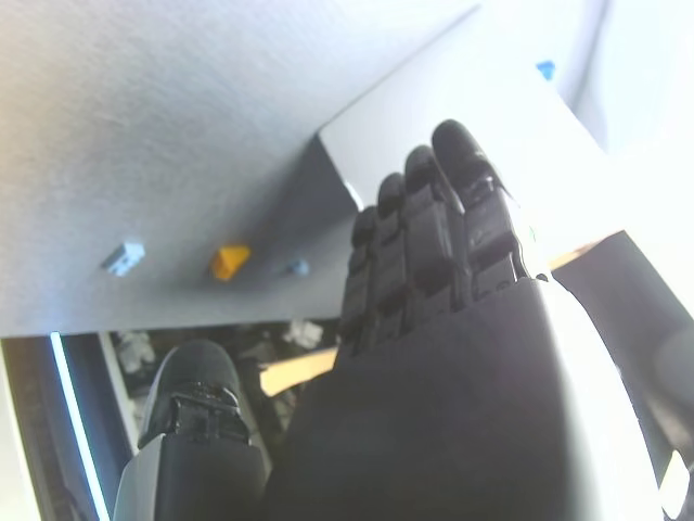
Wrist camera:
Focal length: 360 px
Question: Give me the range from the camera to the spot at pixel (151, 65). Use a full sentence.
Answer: The camera sees the spot at pixel (151, 65) at a depth of 0.177 m.

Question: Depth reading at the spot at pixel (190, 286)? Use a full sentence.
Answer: The spot at pixel (190, 286) has a depth from the camera of 0.408 m.

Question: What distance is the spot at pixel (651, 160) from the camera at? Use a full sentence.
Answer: The z-distance from the camera to the spot at pixel (651, 160) is 0.384 m.

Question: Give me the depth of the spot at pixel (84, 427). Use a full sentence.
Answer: The spot at pixel (84, 427) appears at a camera distance of 0.530 m.

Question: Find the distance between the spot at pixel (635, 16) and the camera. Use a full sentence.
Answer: From where the picture was taken, the spot at pixel (635, 16) is about 0.283 m away.

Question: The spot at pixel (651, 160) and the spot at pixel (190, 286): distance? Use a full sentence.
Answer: The spot at pixel (190, 286) lies at a distance from the spot at pixel (651, 160) of about 0.530 m.

